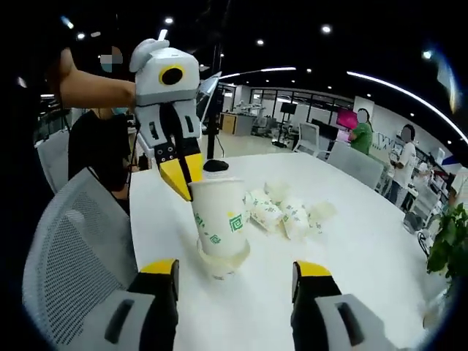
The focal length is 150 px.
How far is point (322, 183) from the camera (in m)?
0.66
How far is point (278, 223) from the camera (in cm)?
34.4
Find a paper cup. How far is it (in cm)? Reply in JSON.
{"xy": [218, 206], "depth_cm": 15.4}
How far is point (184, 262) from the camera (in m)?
0.25
